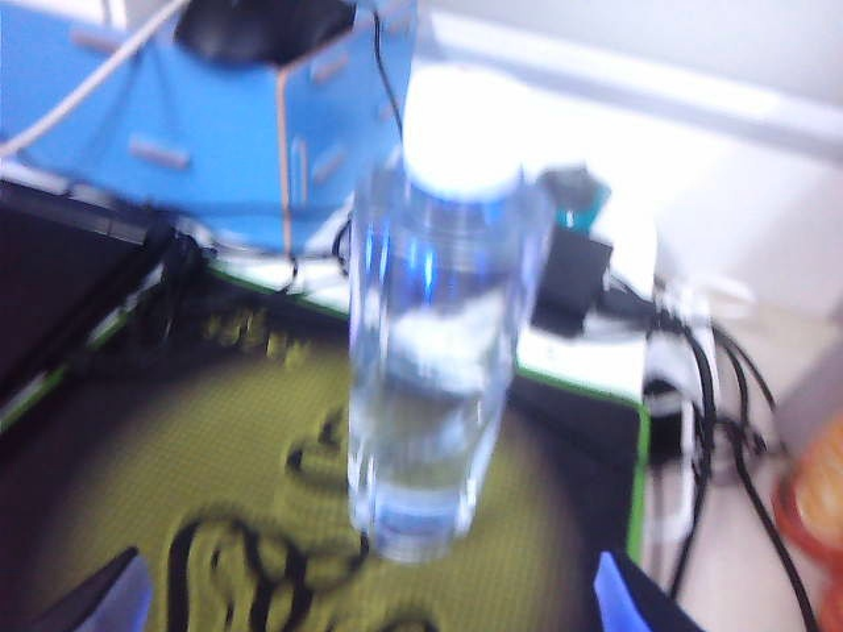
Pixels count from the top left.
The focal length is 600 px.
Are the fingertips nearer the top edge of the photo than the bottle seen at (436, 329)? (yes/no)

No

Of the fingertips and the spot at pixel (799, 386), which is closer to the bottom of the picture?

The fingertips

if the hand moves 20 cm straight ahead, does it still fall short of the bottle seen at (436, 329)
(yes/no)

No

